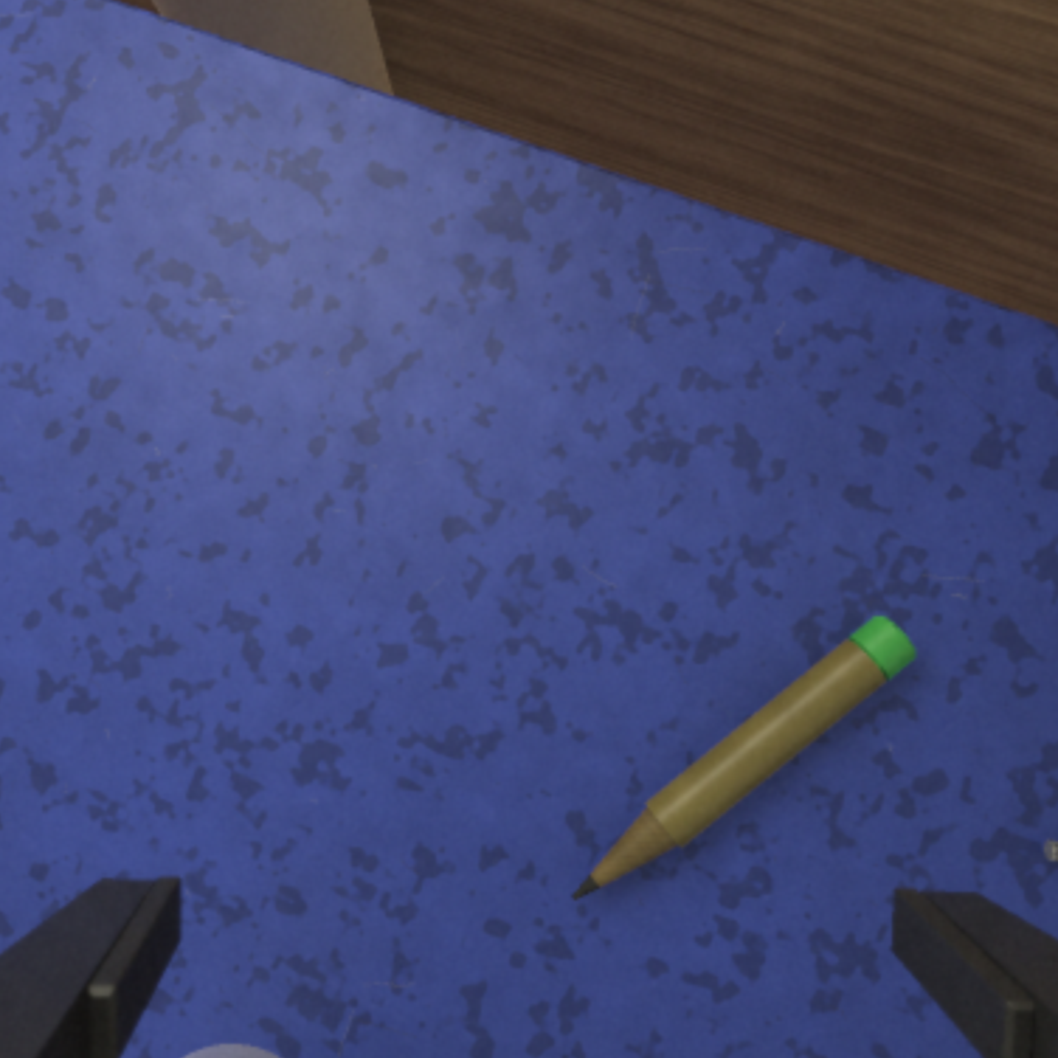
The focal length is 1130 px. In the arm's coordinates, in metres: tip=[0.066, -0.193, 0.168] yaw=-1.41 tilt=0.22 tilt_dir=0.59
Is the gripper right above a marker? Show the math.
Marker: at (758, 747)
Going straight down, the gripper lands at: (542, 754)
Error right in the image ≈ 0.055 m
Error up in the image ≈ 0.004 m
Image right, in the arm's axes = (cos(yaw), sin(yaw)) = (cos(-1.41), sin(-1.41)) = (0.160, -0.987)
Image up, in the arm's axes = (-sin(yaw), cos(yaw)) = (0.987, 0.160)
Move = error right × image right + error up × image up = 0.055 × (0.160, -0.987) + 0.004 × (0.987, 0.160) = (0.013, -0.054) m
New position = tip + move = (0.066, -0.193) + (0.013, -0.054) = (0.079, -0.247) m
Length of the move = √(0.013² + (-0.054)²) = 0.056 m
Lined up (within 0.02 m)? 0.056 ≥ 0.02, so no
